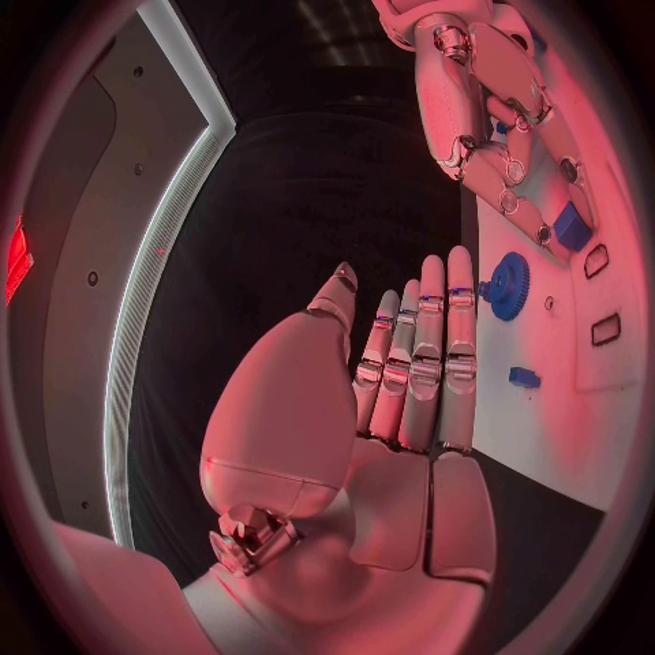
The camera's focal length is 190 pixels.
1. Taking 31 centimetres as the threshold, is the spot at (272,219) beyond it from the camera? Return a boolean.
true
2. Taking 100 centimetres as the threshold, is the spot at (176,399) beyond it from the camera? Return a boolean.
false
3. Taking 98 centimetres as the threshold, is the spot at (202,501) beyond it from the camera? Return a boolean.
false
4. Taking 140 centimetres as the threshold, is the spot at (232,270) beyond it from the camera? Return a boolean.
false
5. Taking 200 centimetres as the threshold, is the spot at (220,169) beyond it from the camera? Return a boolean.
false
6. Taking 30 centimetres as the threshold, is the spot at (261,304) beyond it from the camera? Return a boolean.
true
